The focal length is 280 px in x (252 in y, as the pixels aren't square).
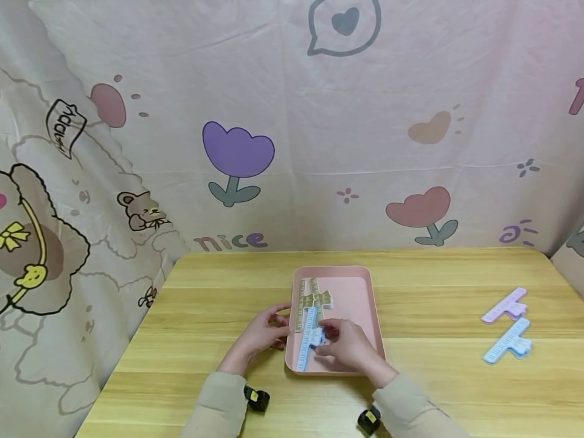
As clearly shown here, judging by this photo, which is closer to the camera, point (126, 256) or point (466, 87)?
point (466, 87)

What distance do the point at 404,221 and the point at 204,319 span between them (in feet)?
1.787

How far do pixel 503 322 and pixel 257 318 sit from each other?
1.666ft

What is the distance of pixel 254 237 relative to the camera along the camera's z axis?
77.3cm

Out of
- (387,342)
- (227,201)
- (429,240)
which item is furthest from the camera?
(429,240)

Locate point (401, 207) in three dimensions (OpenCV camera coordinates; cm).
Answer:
(26.4, -2.9, 66.3)

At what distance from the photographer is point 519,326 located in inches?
21.96

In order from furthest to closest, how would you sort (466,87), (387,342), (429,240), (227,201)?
(429,240), (227,201), (387,342), (466,87)

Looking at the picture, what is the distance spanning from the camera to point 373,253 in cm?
77.9

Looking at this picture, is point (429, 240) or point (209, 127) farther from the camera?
point (429, 240)

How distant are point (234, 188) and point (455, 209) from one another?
0.529 m

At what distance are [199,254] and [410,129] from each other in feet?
2.153

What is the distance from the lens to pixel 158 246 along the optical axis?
2.554 feet

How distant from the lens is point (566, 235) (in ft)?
2.057

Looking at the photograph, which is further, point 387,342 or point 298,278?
point 298,278

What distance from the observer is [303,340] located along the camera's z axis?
1.902ft

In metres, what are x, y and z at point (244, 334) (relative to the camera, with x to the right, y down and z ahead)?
(-0.086, 0.235, 0.521)

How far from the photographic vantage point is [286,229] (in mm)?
746

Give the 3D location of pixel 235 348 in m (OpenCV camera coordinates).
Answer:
(-0.097, 0.249, 0.495)

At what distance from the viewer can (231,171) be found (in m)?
0.612

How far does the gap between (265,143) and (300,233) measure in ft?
0.964

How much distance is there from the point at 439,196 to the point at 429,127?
7.91 inches

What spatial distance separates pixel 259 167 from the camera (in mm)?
597
